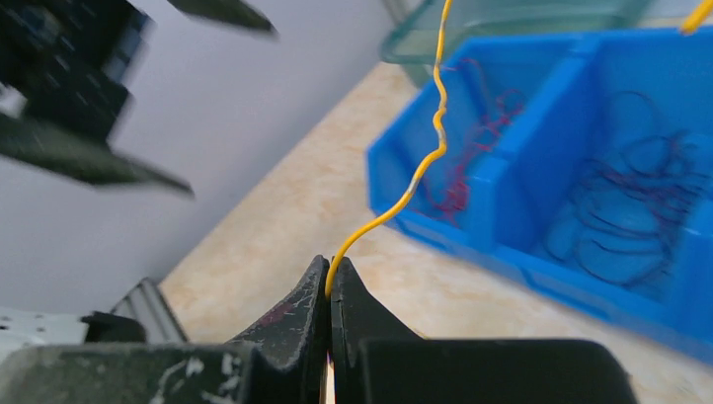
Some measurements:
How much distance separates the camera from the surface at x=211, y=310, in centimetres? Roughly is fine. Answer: 60cm
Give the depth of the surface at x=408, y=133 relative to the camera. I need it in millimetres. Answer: 488mm
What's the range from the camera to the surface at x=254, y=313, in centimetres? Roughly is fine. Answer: 55cm
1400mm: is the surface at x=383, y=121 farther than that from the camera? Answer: no
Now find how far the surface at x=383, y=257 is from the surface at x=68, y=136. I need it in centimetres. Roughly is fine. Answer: 37cm
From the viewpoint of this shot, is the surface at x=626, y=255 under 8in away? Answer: no
